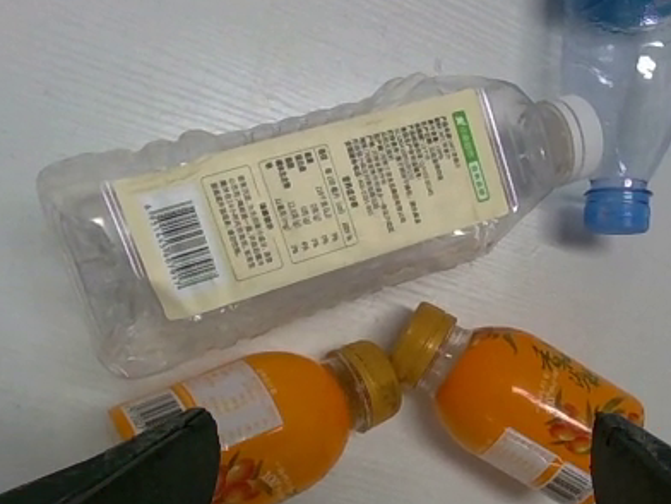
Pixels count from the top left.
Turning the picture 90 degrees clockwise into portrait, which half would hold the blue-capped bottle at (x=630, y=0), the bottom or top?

Bottom.

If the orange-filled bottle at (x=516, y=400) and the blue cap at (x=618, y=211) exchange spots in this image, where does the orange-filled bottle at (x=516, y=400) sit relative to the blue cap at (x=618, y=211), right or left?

Right.

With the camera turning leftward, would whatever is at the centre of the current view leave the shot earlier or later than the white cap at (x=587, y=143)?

Later.

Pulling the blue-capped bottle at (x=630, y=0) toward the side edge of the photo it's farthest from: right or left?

Left.

